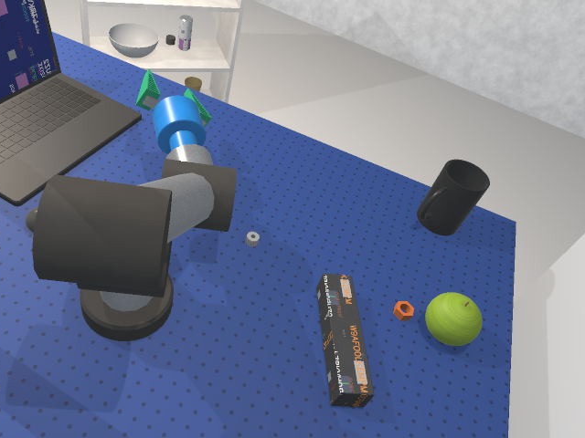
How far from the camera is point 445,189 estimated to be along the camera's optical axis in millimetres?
837

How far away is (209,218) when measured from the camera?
0.657 meters

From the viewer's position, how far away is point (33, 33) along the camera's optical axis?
2.821ft

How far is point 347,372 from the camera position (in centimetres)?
62.5

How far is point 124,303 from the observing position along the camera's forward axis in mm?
596

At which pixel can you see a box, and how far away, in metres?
[344,342], 0.653 metres

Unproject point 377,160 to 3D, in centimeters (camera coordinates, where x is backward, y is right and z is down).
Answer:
(-230.3, 39.3, -27.2)

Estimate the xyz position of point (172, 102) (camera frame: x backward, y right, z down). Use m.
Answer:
(-0.750, -0.186, -0.181)

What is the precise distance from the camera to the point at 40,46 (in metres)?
0.884

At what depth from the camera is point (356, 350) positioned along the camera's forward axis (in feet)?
2.132

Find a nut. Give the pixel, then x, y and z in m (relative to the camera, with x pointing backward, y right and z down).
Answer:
(404, 307), at (-0.764, 0.170, 0.135)

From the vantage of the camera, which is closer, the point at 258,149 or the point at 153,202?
the point at 153,202

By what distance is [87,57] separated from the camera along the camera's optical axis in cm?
102.8

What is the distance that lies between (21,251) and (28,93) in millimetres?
369

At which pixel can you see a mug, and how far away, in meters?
(452,197), 0.845 meters

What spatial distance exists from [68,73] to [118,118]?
18.8 cm

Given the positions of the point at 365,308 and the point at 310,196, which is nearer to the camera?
the point at 365,308

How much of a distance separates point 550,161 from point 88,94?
8.010ft

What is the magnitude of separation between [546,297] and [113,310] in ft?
2.697
